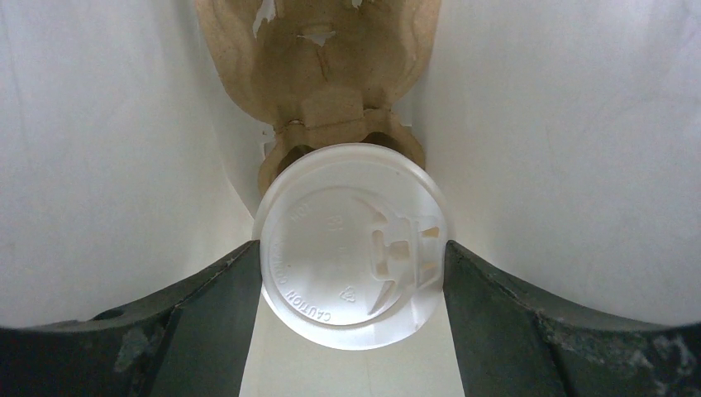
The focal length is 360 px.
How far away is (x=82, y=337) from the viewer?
1.98 inches

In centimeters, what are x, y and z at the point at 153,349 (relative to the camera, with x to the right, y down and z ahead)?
(-3.8, 2.8, 6.8)

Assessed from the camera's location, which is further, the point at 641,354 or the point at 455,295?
the point at 455,295

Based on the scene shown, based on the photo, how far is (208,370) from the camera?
9.2 cm

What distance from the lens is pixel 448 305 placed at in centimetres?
13.6

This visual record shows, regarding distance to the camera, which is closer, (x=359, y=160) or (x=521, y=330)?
(x=521, y=330)

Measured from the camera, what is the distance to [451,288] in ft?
0.43

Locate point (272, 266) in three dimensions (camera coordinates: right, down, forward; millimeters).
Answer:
(-32, 25, 139)

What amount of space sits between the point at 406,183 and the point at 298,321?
0.07 m

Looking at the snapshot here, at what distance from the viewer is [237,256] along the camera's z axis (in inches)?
4.74

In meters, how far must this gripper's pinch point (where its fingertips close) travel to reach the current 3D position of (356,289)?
0.02

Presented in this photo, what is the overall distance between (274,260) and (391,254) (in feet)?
0.15

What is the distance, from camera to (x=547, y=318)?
0.07 m

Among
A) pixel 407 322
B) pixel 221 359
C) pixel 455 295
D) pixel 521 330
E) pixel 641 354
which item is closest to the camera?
pixel 641 354

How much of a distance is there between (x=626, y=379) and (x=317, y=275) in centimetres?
10.4

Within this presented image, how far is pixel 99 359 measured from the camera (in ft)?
0.18

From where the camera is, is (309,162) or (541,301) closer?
(541,301)

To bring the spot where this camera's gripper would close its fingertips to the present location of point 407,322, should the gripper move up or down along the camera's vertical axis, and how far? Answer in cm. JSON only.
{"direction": "down", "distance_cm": 3.1}

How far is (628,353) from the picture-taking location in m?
0.05

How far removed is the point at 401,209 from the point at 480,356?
0.190 feet

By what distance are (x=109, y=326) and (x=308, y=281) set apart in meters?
0.08

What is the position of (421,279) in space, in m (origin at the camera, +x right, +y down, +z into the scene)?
(0.027, 0.030, 0.141)

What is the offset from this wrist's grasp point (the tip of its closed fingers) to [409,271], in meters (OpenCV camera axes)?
(0.023, 0.009, -0.009)

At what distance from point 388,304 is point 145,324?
9.5cm

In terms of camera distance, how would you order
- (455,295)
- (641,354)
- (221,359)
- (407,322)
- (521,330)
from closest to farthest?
(641,354)
(521,330)
(221,359)
(455,295)
(407,322)

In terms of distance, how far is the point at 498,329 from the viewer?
0.09 meters

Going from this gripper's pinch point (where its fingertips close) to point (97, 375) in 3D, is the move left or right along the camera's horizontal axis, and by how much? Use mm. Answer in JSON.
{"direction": "left", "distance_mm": 40}
